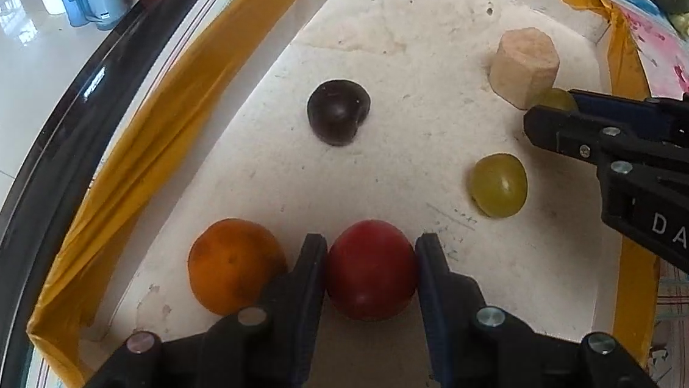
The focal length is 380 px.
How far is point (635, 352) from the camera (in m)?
0.10
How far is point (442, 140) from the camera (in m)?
0.17
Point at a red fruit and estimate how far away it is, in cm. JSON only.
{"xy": [372, 268], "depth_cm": 10.3}
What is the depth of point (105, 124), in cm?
14.2
